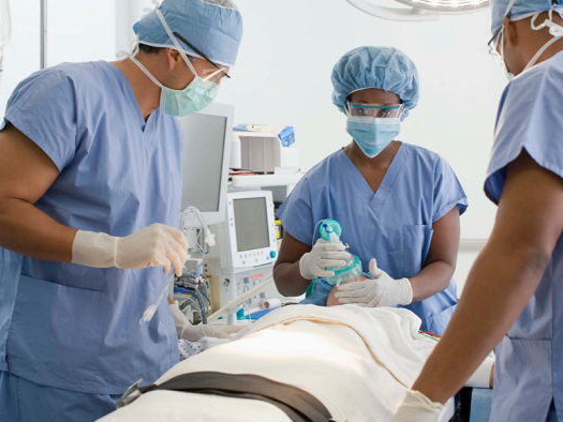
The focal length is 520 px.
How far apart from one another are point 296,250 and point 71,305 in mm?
772

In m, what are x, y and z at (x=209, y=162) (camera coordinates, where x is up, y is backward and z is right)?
(0.20, -2.17, -0.30)

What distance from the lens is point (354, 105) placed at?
1659mm

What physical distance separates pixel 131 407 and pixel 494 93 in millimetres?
3147

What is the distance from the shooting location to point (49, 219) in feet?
3.59

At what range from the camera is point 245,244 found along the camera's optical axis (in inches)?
91.9

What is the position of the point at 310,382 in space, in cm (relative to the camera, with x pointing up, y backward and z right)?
(-31, -94, 5)

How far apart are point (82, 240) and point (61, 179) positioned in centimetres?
17

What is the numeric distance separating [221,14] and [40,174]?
595 mm

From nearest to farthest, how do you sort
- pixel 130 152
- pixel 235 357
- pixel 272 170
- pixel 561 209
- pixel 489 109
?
pixel 561 209
pixel 235 357
pixel 130 152
pixel 272 170
pixel 489 109

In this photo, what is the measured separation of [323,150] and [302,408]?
2.88 m

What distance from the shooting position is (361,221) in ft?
5.31

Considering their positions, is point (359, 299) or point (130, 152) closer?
point (130, 152)

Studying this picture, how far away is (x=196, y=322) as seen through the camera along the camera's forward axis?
2.16 metres

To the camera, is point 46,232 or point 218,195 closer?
point 46,232

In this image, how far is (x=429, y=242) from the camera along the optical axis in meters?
1.63

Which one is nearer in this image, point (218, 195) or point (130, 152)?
point (130, 152)

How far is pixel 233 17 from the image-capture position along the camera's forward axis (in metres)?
1.34

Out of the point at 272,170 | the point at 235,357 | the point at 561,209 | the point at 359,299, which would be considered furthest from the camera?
the point at 272,170

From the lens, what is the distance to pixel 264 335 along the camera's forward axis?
120 centimetres

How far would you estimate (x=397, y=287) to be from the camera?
1464 millimetres

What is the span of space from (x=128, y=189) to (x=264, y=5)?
279cm

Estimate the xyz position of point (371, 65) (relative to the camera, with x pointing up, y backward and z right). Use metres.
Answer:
(0.46, -1.60, 0.28)
